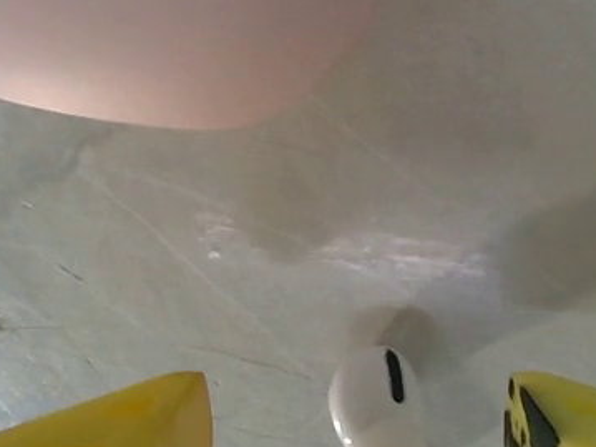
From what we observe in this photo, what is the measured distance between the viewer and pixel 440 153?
0.10 meters

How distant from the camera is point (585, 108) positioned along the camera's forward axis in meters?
0.09

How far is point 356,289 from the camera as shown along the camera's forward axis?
0.11m

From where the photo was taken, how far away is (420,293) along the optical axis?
0.354 ft

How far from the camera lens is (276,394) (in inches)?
4.98

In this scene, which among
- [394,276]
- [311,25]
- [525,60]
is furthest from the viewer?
[394,276]

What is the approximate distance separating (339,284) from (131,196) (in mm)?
38

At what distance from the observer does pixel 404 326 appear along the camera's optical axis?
0.11 meters

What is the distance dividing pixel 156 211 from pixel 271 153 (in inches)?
0.94

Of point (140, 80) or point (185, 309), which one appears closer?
point (140, 80)

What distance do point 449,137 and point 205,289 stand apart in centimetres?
5.1

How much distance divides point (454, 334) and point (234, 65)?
0.209 ft

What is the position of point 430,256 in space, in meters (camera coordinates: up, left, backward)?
(-0.005, -0.021, -0.104)

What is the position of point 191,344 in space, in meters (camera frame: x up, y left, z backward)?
(-0.022, 0.019, -0.125)

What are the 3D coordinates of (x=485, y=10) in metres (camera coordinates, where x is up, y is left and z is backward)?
(0.028, -0.025, -0.083)

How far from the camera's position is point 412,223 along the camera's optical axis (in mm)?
102

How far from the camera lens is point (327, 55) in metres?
0.07

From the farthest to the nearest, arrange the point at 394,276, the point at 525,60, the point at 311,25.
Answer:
the point at 394,276, the point at 525,60, the point at 311,25

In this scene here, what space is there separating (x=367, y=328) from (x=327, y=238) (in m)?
0.02

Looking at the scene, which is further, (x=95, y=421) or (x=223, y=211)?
(x=223, y=211)

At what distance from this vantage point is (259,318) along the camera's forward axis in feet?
0.39

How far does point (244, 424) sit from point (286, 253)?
4.2 centimetres

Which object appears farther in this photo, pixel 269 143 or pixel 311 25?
pixel 269 143
